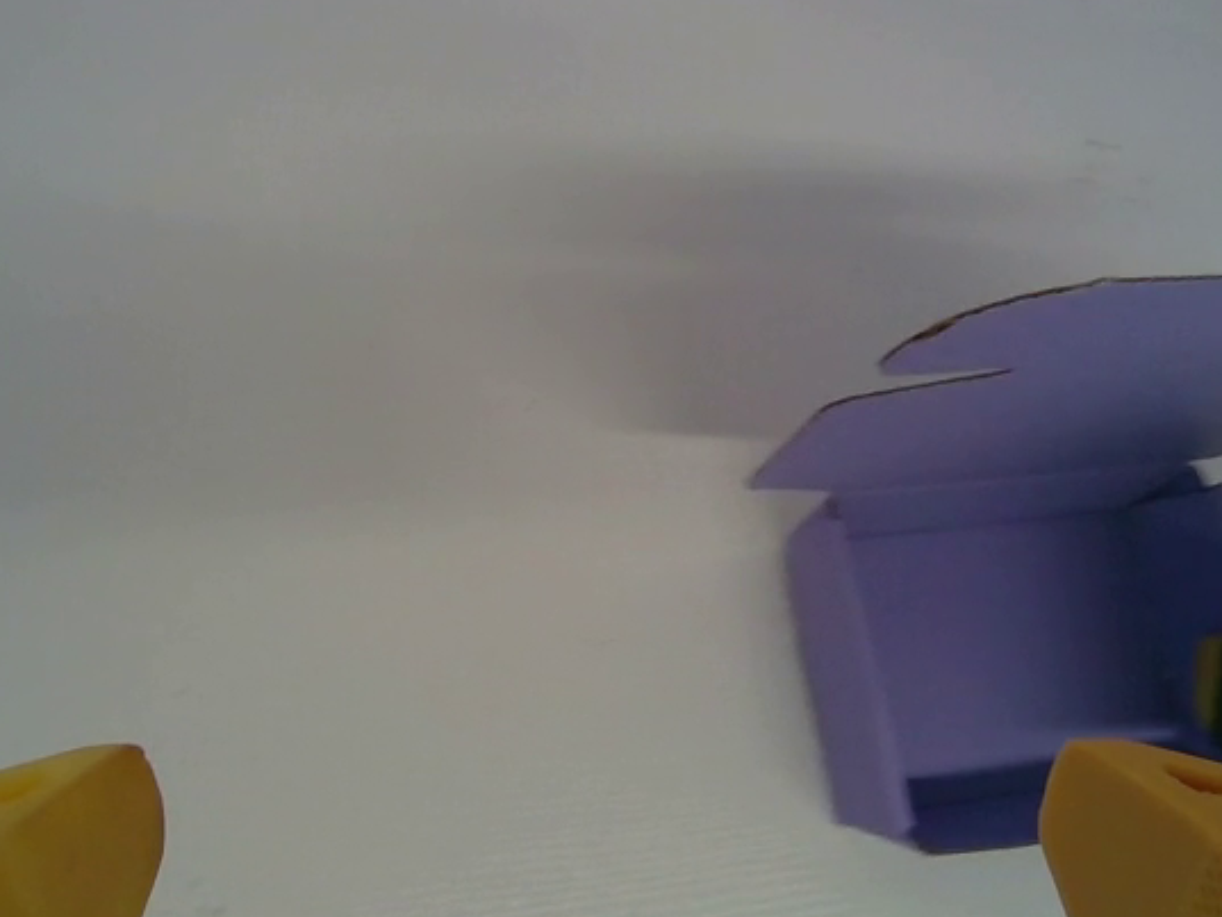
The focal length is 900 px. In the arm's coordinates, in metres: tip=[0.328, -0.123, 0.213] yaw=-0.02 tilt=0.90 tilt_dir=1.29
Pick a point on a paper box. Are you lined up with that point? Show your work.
Paper box: pixel (1018, 563)
Where the gripper would land if lowered straight down: (402, 820)
Gap right in the picture ~ 0.240 m
Gap up in the picture ~ 0.098 m
Picture right, in the arm's axes = (cos(yaw), sin(yaw)) = (cos(-0.02), sin(-0.02)) = (1.000, -0.020)
Picture up, in the arm's axes = (-sin(yaw), cos(yaw)) = (0.020, 1.000)
Move = gap right * picture right + gap up * picture up = 0.240 * (1.000, -0.020) + 0.098 * (0.020, 1.000) = (0.242, 0.093) m
New position = tip + move = (0.328, -0.123) + (0.242, 0.093) = (0.570, -0.030) m
Length of the move = sqrt(0.242**2 + 0.093**2) = 0.259 m
Lined up (within 0.02 m)? 0.259 >= 0.02, so no
